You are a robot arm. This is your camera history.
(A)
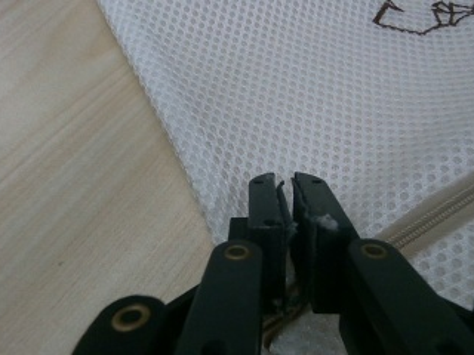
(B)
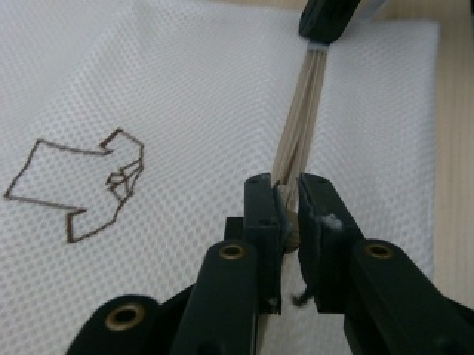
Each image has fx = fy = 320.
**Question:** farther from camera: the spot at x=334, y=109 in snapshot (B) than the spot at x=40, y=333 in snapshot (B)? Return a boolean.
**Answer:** true

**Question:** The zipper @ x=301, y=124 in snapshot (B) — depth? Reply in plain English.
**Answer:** Looks like 17.9 centimeters.

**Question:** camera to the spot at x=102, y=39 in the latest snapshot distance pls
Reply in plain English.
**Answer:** Roughly 21.5 centimeters from the viewpoint.

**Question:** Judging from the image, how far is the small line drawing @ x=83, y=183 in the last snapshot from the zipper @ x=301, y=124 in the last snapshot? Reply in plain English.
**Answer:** Just about 12.0 centimeters.

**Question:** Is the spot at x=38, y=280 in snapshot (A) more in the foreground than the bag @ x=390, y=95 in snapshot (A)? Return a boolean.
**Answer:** true

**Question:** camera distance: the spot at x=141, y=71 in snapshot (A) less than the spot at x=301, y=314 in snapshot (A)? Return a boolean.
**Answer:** false

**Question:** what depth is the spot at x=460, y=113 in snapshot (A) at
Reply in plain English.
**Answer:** It's 11.7 centimeters away.

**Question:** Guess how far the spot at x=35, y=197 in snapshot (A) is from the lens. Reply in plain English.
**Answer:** The spot at x=35, y=197 in snapshot (A) sits about 11.9 centimeters away.

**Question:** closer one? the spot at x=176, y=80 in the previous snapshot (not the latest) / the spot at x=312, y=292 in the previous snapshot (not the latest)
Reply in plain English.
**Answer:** I'd say the spot at x=312, y=292 in the previous snapshot (not the latest).

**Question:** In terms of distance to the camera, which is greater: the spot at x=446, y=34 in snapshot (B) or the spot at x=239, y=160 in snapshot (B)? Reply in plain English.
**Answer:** The spot at x=446, y=34 in snapshot (B).

